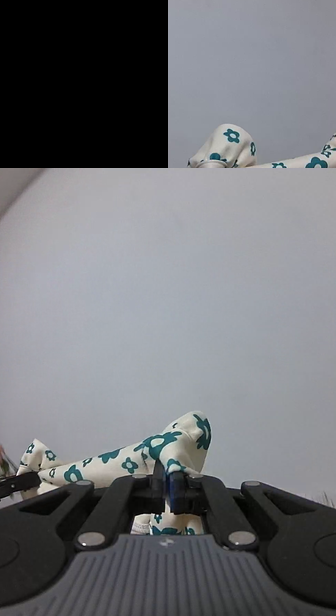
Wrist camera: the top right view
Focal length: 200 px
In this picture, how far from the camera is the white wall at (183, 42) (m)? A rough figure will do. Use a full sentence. The z-distance from the camera to the white wall at (183, 42) is 0.65 meters.
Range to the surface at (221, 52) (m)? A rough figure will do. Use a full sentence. In this image, the depth of the surface at (221, 52) is roughly 0.72 meters.
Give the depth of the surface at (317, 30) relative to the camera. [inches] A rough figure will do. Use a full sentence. In this image, the depth of the surface at (317, 30) is roughly 41 inches.
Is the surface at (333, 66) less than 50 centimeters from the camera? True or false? False
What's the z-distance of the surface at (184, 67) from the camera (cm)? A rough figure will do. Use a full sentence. Seen from the camera, the surface at (184, 67) lies at a depth of 64 centimeters.
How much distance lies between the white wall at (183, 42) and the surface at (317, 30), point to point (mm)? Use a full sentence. The real-world distance between the white wall at (183, 42) and the surface at (317, 30) is approximately 726 millimeters.
